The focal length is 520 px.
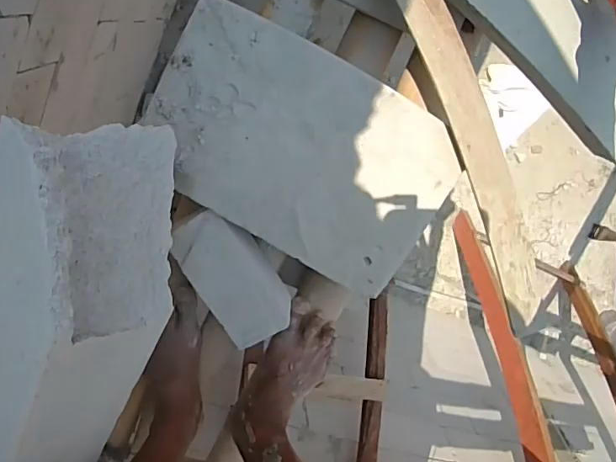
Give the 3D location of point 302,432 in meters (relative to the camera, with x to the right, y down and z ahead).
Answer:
(-0.001, 0.612, 1.495)

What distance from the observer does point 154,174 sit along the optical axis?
0.38 meters

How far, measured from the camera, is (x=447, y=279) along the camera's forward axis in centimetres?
279.4

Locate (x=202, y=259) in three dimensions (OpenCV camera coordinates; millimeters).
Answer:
(-116, 32, 561)

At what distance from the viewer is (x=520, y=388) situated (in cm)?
169.5

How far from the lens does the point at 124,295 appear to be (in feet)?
1.13

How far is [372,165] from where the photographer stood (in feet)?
1.64

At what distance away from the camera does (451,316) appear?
9.118 feet

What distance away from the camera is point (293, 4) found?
52.5 cm

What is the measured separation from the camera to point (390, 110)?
0.48 meters

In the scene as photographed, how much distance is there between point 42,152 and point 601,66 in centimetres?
47.8

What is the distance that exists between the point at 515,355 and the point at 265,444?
4.925ft

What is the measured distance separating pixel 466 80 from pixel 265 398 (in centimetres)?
44.5

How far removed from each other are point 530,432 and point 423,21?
1.57 m

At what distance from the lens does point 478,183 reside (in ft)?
1.50

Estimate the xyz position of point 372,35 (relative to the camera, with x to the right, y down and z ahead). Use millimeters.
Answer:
(78, -217, 546)
